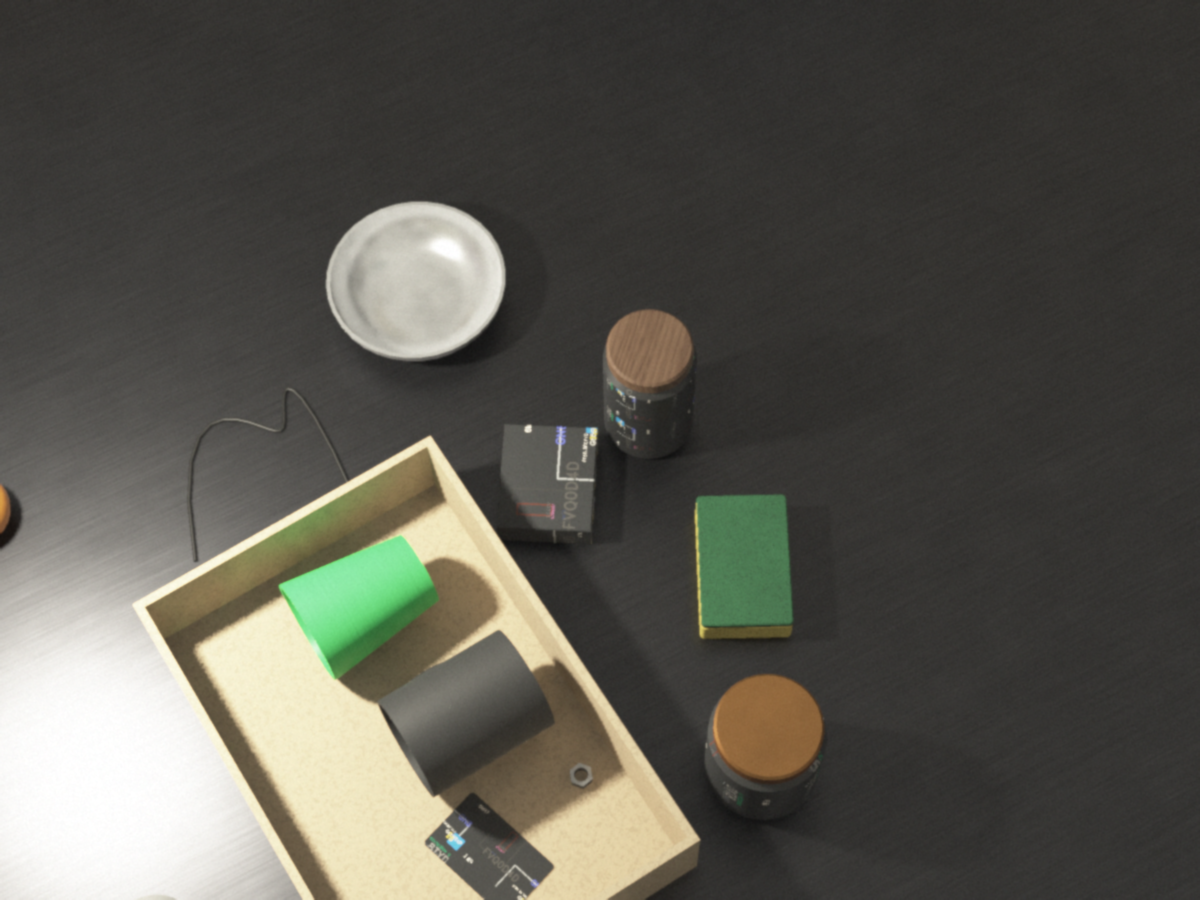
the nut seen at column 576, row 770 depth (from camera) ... 5.3 feet
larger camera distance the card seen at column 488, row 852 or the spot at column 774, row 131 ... the spot at column 774, row 131
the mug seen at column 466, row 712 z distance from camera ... 5.0 feet
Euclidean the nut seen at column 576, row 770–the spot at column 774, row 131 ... 2.0 feet
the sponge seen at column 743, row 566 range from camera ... 5.4 feet
